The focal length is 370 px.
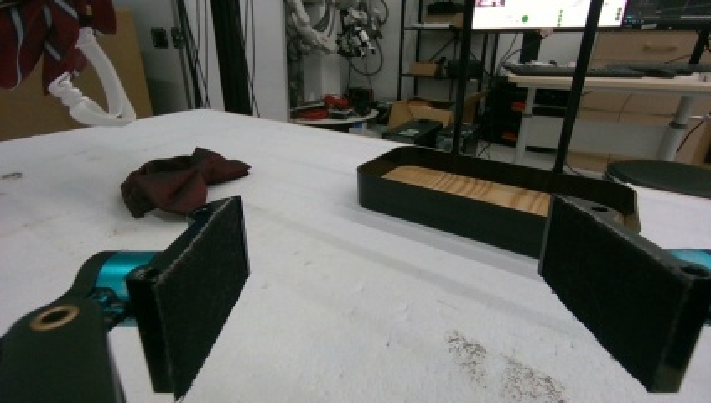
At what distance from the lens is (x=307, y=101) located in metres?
3.01

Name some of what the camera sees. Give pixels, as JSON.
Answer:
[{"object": "white plastic neck clip", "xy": [83, 113]}]

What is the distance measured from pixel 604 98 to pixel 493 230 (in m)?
2.05

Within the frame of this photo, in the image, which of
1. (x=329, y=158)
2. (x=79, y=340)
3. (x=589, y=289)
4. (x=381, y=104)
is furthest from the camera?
(x=381, y=104)

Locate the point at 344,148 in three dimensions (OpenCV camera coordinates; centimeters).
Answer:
(-1.3, -6.8, 46.5)

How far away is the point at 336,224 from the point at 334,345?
12.0 centimetres

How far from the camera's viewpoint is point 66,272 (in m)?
0.22

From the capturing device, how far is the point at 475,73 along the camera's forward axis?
2.68 meters

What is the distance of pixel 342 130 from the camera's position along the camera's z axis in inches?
113.66

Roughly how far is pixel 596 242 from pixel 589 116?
7.245 ft

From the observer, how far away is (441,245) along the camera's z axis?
0.25m

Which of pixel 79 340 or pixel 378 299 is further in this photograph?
pixel 378 299

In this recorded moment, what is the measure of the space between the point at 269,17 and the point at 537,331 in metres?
2.48

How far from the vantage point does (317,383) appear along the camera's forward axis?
154mm

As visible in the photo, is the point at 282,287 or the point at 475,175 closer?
the point at 282,287

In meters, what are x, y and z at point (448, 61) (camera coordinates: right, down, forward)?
(0.750, -1.126, 2.905)

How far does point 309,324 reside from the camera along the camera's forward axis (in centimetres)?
18.5

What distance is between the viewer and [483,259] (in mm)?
239
